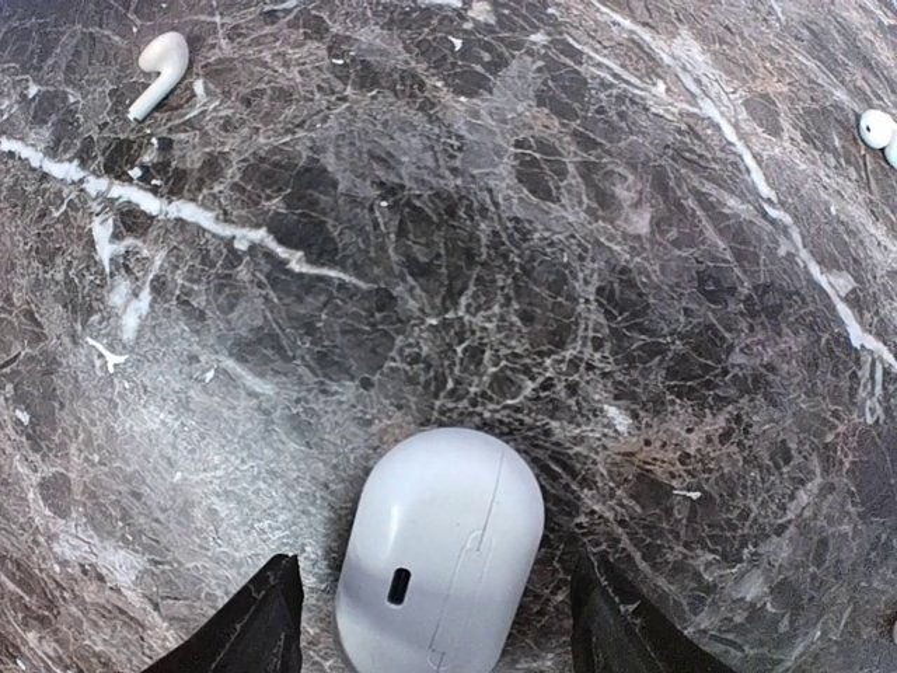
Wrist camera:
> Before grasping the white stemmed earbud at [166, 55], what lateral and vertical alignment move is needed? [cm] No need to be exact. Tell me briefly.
Approximately 9 cm to the left and 12 cm up.
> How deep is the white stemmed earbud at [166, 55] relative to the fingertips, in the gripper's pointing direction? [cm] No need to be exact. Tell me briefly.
8 cm along the approach axis.
